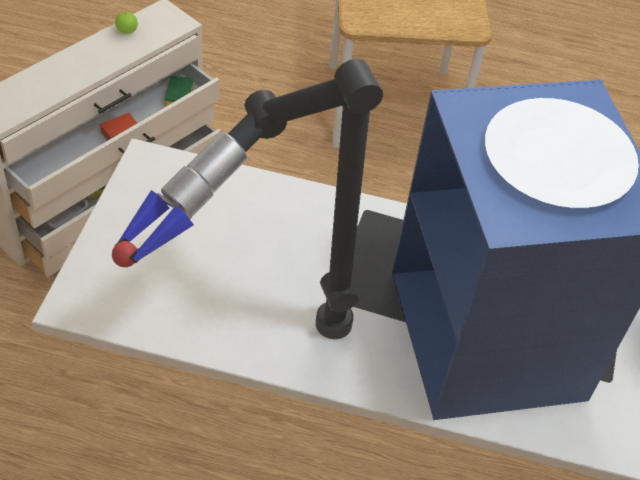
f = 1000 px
How far are point (405, 186) and the plate near (561, 152) from each other?
Estimated: 1.56 m.

What's the camera's distance to point (495, 19)?
3.65 m.

I want the one farther from the camera, point (405, 186) or the plate near (561, 152).
I think point (405, 186).

How much distance separates the camera from the ball near (123, 254)?
About 1.49 m.

Point (439, 413) vs point (299, 85), which is nearer the lens?
Point (439, 413) is in front.

Looking at this photo, what's the depth of point (423, 447)?
The camera is 2.50 m from point (423, 447).

